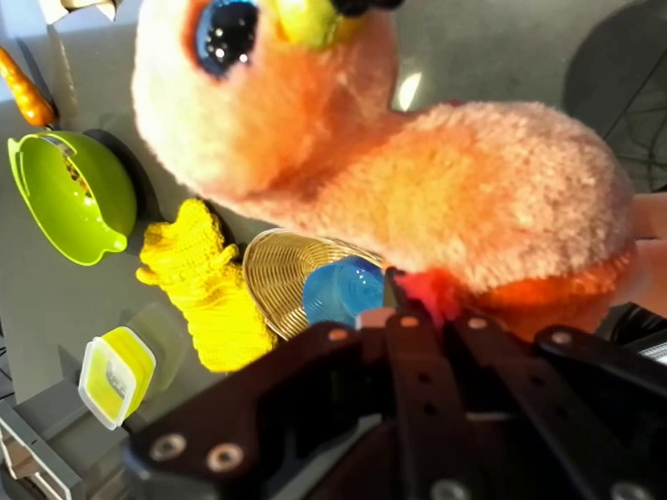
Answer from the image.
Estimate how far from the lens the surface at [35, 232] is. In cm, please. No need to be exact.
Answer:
I'd say 98 centimeters.
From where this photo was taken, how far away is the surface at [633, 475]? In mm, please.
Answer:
Estimated at 73 millimeters.
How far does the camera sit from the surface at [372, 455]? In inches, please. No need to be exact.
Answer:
Its depth is about 3 inches.
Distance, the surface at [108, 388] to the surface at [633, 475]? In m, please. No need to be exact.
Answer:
Close to 1.04 meters.
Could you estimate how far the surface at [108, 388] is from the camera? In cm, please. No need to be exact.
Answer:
The camera is 97 centimeters from the surface at [108, 388].
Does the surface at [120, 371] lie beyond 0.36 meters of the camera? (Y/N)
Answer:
Y
